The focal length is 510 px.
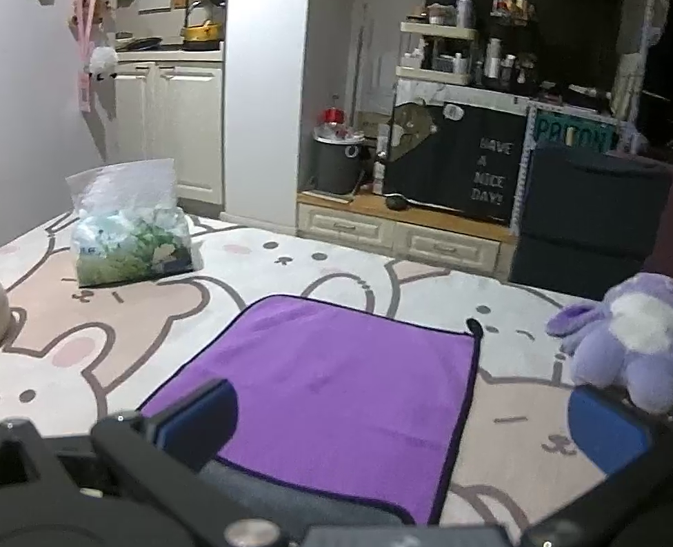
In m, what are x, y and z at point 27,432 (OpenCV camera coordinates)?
(-0.060, 0.030, 0.081)

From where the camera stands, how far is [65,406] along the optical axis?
46.7 cm

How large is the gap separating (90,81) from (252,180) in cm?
140.2

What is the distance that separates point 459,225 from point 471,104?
552 millimetres

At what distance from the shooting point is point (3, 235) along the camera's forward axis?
105.4 cm

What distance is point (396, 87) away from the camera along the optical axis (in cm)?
220.0

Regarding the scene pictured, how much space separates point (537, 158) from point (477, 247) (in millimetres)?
1080

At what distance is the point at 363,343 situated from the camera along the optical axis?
58.9 cm

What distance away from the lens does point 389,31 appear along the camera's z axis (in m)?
2.416

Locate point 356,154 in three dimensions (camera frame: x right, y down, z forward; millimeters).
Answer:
(91, -571, 2421)

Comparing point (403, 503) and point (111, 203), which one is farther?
point (111, 203)

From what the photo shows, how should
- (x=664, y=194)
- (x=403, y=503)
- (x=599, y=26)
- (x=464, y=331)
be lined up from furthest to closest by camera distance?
1. (x=599, y=26)
2. (x=664, y=194)
3. (x=464, y=331)
4. (x=403, y=503)

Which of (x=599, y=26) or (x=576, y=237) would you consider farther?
(x=599, y=26)

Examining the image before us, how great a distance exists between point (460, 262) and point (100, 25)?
1.787 metres

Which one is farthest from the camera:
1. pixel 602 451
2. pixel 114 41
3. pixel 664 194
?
pixel 114 41

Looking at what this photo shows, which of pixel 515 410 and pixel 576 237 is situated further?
pixel 576 237

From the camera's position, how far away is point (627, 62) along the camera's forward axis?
1877 mm

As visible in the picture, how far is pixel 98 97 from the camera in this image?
4.100ft

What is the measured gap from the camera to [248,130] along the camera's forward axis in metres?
2.445

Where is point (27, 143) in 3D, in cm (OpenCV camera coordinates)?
(-77.0, -30.9, 107.0)

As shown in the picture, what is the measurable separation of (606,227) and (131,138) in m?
2.570

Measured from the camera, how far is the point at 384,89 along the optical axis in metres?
2.571

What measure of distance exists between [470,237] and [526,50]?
0.889 m
